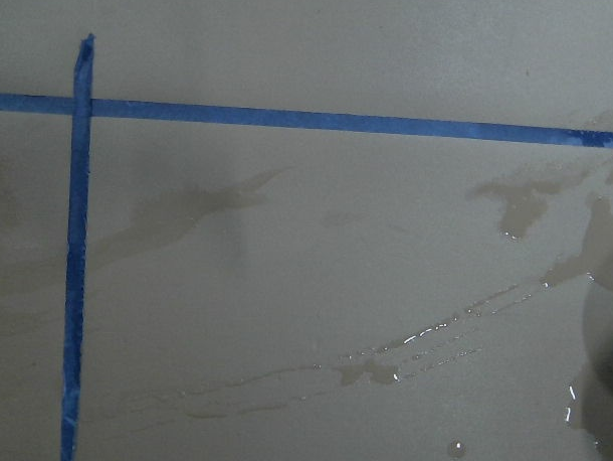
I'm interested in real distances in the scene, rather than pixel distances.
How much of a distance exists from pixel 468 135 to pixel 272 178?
0.125 m

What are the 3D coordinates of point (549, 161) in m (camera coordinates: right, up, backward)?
(0.155, 0.044, -0.298)

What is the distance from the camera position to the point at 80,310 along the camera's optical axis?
0.269 m

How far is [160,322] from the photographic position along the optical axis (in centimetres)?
27.4

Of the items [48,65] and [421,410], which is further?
[421,410]

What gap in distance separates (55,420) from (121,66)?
207 mm

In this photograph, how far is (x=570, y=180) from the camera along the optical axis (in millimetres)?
299

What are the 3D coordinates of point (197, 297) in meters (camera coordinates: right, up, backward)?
(-0.064, -0.039, -0.276)

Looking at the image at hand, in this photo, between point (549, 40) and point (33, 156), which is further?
point (549, 40)

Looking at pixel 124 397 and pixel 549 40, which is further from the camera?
pixel 549 40

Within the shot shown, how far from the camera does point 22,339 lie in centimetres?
26.6

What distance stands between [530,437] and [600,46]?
255 mm

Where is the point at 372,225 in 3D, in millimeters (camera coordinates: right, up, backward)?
(40, 3, -286)

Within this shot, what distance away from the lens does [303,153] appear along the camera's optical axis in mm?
282

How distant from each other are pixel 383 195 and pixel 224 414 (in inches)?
6.39

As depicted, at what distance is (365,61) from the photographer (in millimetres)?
285

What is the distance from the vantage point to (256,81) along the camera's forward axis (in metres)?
0.278

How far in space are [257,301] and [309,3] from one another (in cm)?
18.1

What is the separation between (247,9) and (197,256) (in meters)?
0.149

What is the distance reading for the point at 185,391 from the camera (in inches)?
10.86

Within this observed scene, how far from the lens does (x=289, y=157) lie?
0.281 metres
